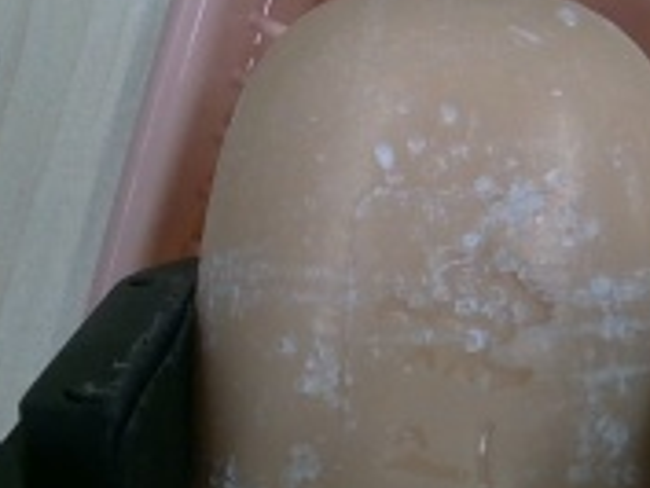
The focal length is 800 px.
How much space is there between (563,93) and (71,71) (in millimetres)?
107

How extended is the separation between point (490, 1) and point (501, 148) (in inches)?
0.71

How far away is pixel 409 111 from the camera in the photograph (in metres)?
0.076

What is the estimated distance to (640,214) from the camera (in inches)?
3.01

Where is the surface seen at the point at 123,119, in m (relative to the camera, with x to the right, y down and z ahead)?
(-0.038, -0.024, 0.154)

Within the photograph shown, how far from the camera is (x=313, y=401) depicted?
7.5 centimetres

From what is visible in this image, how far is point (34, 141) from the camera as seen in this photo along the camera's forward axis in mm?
155

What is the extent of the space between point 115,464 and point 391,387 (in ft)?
0.083

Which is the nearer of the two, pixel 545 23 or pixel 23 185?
pixel 545 23

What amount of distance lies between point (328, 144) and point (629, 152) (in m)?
0.030

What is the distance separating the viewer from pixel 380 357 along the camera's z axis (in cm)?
7.4

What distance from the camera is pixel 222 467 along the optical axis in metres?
0.081

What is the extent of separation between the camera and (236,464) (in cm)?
8.0

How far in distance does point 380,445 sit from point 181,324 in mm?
25

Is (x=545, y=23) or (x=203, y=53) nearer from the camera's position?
(x=545, y=23)

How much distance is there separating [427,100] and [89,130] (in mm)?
96

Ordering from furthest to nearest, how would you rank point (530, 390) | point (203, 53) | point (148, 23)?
point (148, 23)
point (203, 53)
point (530, 390)

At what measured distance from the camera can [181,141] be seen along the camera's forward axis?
5.08 inches

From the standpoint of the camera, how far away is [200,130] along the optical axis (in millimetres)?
131

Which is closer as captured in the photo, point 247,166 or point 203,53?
point 247,166

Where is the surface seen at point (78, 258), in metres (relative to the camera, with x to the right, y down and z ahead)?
(-0.047, 0.003, 0.156)

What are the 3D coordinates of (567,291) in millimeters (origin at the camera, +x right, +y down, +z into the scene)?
(23, 5, 74)

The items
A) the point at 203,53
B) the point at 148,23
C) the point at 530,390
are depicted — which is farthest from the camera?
the point at 148,23
